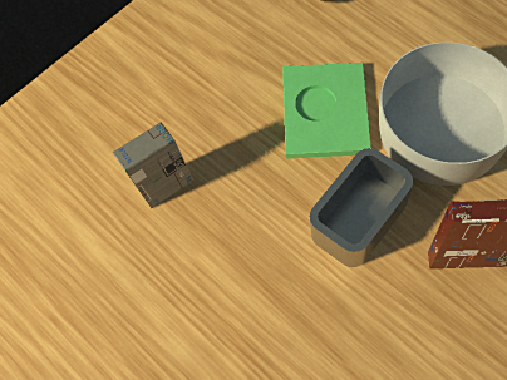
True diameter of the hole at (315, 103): 3.5 cm
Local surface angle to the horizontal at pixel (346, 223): 0°
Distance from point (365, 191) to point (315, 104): 9.1 cm
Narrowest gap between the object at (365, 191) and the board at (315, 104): 1.4 cm
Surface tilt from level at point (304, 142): 0°
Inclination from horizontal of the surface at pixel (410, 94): 0°
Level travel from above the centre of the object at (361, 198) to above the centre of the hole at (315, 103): 10.6 cm
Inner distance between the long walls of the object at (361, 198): 3.7 cm
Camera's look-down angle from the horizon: 66°
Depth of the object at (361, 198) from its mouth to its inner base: 3.3 cm
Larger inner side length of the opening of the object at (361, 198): 6.7 cm
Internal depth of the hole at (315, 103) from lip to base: 0.5 cm
